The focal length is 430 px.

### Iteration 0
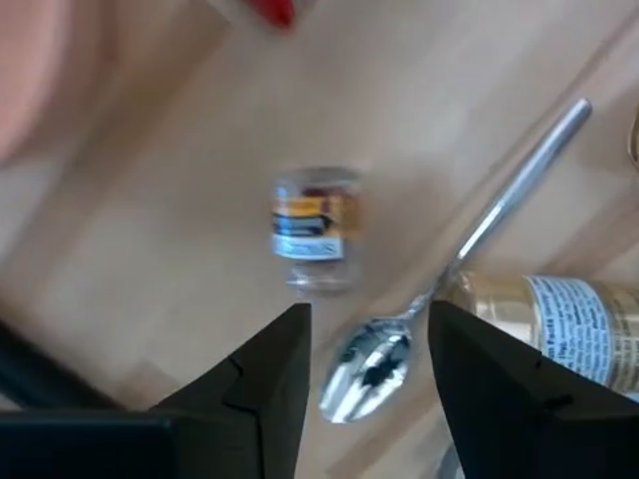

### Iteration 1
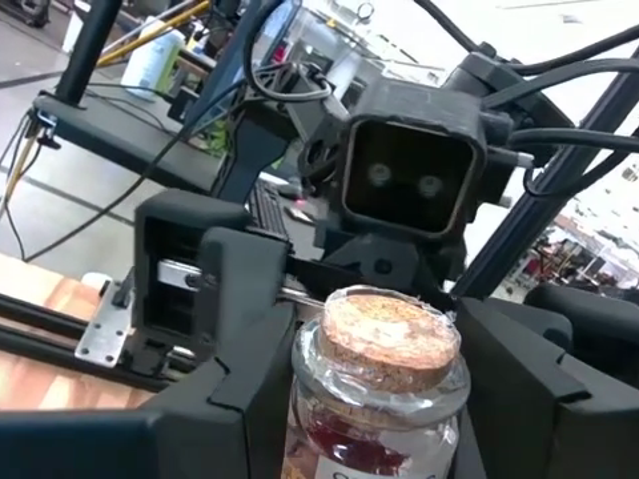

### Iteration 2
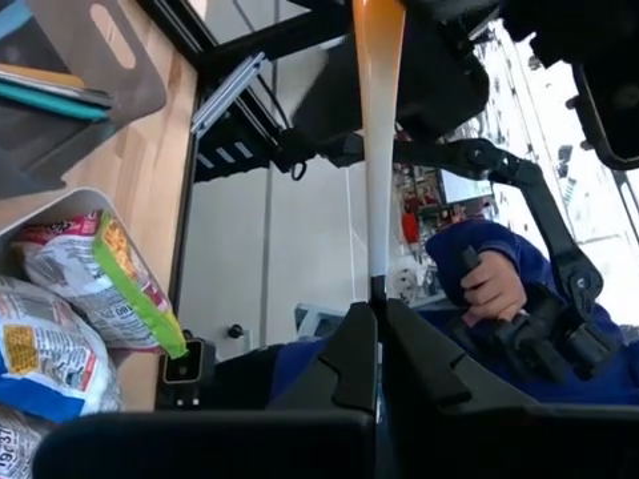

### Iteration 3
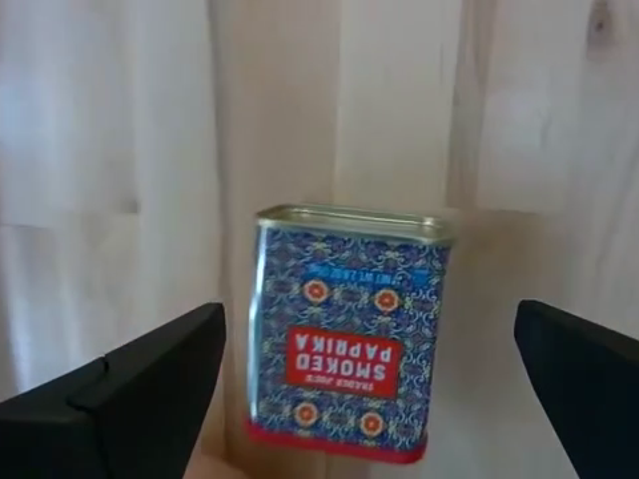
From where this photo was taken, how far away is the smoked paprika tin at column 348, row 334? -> 13.7 centimeters
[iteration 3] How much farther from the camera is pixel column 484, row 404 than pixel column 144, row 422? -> 11.1 centimeters
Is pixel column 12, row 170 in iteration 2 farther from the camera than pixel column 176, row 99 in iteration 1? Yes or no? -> No
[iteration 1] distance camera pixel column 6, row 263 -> 63.0 centimeters
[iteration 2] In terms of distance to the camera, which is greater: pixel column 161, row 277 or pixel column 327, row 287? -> Pixel column 327, row 287
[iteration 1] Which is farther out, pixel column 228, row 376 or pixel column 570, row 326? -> Pixel column 570, row 326
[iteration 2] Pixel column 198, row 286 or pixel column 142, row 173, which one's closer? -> Pixel column 142, row 173
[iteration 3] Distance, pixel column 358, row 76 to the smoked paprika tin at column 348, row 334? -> 9.7 centimeters
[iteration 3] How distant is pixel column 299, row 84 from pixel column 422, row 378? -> 11.8 centimeters
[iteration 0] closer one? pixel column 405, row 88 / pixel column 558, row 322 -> Pixel column 558, row 322
